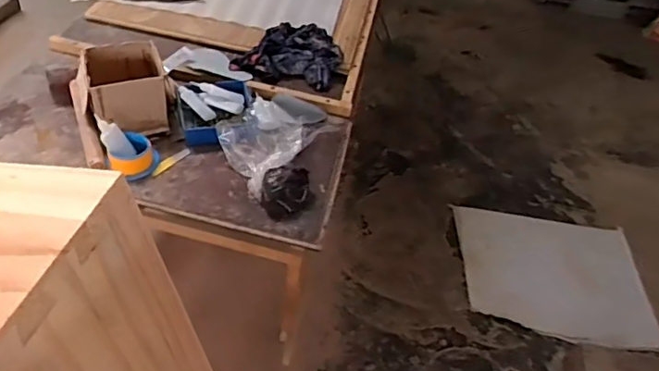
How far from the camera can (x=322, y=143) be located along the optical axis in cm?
108.0

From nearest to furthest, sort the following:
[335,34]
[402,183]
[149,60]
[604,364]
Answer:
[149,60], [335,34], [604,364], [402,183]

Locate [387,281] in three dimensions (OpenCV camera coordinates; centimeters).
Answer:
(17.8, 30.2, 180.1)

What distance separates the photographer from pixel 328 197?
3.197 feet

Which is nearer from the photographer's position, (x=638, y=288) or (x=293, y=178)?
(x=293, y=178)

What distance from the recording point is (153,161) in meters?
0.954

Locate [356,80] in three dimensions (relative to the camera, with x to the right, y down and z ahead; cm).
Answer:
(5.8, -23.1, 121.9)

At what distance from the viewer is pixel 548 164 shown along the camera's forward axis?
7.283 feet

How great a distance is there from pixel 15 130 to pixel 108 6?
17.73 inches

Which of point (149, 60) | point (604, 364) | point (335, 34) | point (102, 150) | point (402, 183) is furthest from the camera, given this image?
point (402, 183)

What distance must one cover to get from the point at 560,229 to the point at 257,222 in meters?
1.267

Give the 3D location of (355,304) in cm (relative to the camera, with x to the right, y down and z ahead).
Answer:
(7.5, 35.8, 170.9)

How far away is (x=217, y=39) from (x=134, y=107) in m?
0.338

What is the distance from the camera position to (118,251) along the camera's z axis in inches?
9.76

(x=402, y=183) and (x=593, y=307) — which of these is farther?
(x=402, y=183)

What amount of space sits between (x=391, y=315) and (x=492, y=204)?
0.624 m

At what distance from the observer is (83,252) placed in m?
0.223

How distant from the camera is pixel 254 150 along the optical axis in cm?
99.0

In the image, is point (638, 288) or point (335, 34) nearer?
point (335, 34)

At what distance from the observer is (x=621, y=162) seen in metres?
2.316

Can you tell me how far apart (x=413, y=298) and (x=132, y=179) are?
1.087m

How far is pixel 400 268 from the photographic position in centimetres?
184.0

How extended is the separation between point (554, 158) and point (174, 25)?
1.590 metres
